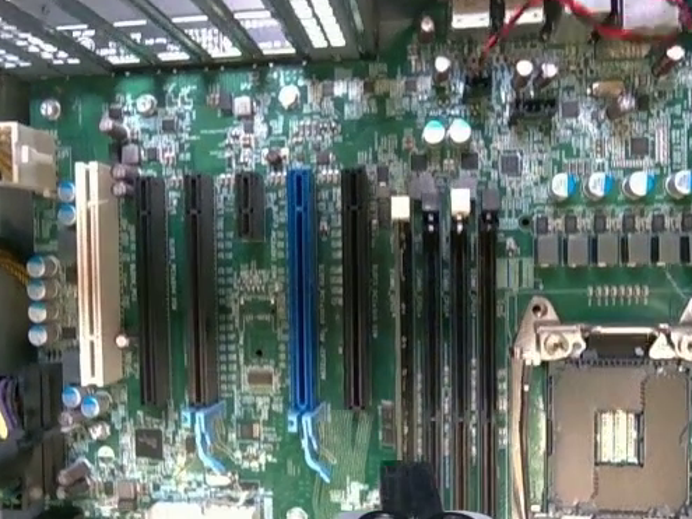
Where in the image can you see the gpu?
not in frame

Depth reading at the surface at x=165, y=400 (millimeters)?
around 220 millimetres

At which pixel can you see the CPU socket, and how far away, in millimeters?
x=622, y=438, 197 millimetres

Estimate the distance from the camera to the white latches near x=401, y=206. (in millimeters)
around 191 millimetres

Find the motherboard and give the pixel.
x=252, y=179

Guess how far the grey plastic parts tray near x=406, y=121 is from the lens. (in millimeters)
no grey plastic parts tray visible

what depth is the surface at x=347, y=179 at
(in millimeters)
around 204 millimetres

